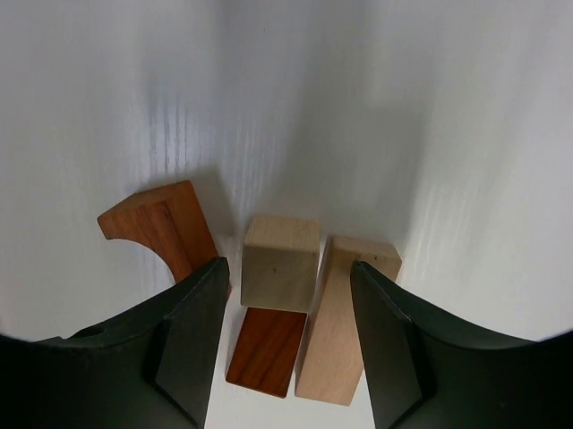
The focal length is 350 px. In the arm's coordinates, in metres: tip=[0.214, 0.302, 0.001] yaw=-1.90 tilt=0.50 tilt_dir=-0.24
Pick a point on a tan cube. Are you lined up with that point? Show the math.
Tan cube: pixel (281, 249)
Where the gripper would land: (286, 269)
Offset right in the picture ≈ -0.002 m
Offset up in the picture ≈ 0.014 m
Picture right, in the arm's axes = (cos(yaw), sin(yaw)) = (cos(-1.90), sin(-1.90)) = (-0.323, -0.946)
Picture up, in the arm's axes = (-sin(yaw), cos(yaw)) = (0.946, -0.323)
Move = offset right · picture right + offset up · picture up = -0.002 · (-0.323, -0.946) + 0.014 · (0.946, -0.323) = (0.014, -0.003) m
New position = tip + move = (0.214, 0.302) + (0.014, -0.003) = (0.228, 0.299) m
Distance to move = √(0.014² + (-0.003)²) = 0.014 m
Lined up (within 0.02 m)? 0.014 < 0.02, so yes
